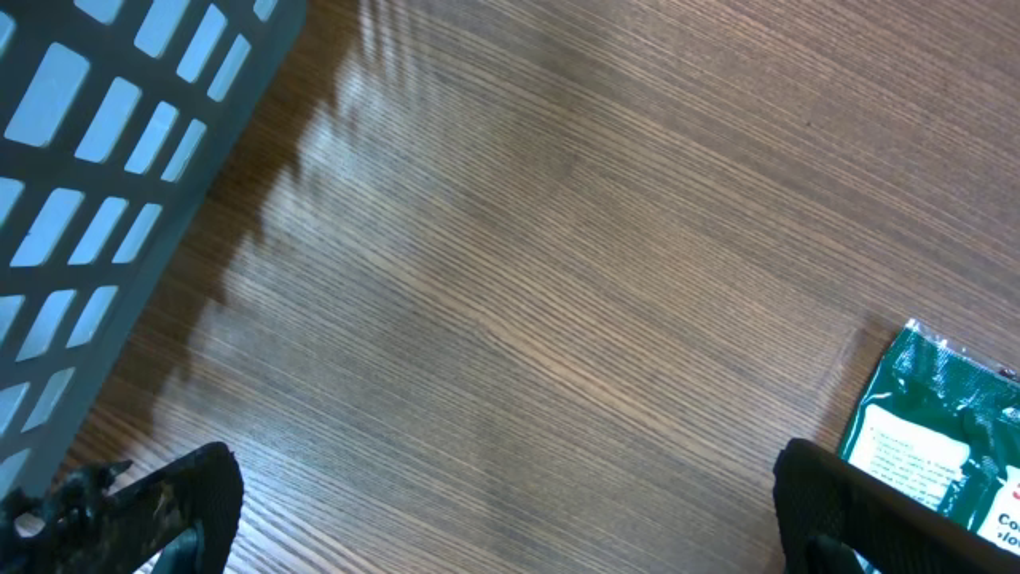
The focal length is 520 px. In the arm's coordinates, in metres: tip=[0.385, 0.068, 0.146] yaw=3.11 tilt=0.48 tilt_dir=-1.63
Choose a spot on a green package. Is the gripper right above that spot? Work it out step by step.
Green package: at (933, 429)
Where the gripper would land: (503, 363)
Gap right in the image ≈ 0.212 m
Gap up in the image ≈ -0.029 m
Image right, in the arm's axes = (cos(yaw), sin(yaw)) = (cos(3.11), sin(3.11)) = (-1.000, 0.032)
Image up, in the arm's axes = (-sin(yaw), cos(yaw)) = (-0.032, -1.000)
Move = gap right · image right + gap up · image up = 0.212 · (-1.000, 0.032) + (-0.029) · (-0.032, -1.000) = (-0.211, 0.036) m
Goal = tip + move = (0.385, 0.068) + (-0.211, 0.036) = (0.174, 0.104) m
Distance to move = √((-0.211)² + 0.036²) = 0.214 m
Lined up (within 0.02 m)? 0.214 ≥ 0.02, so no
